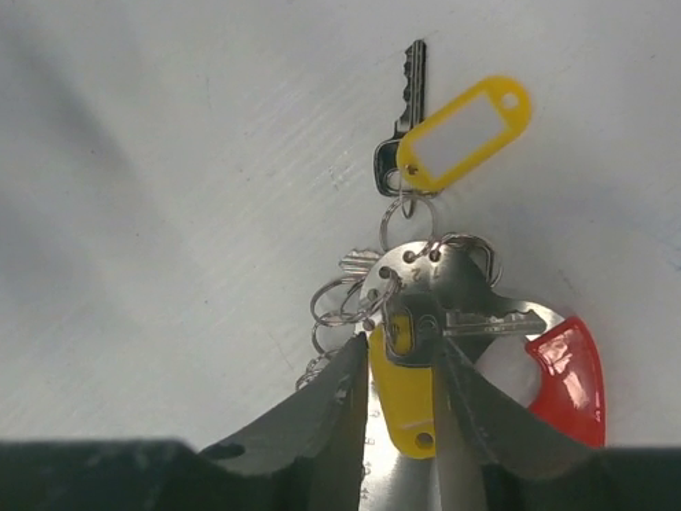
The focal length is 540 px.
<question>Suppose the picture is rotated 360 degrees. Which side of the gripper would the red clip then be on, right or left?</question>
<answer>Right.</answer>
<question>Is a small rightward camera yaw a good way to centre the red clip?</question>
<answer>Yes.</answer>
